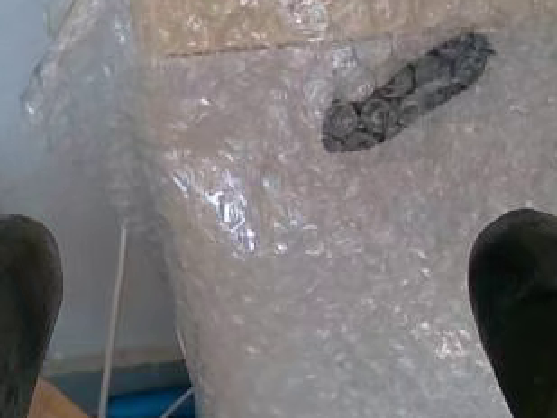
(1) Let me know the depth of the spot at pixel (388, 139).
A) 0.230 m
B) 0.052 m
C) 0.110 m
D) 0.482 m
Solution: A) 0.230 m
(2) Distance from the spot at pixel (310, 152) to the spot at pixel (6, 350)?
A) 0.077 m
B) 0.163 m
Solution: B) 0.163 m
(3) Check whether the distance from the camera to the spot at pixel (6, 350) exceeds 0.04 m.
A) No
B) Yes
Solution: B) Yes
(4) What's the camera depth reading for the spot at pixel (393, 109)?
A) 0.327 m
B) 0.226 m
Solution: B) 0.226 m
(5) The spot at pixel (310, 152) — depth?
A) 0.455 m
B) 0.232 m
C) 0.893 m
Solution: B) 0.232 m
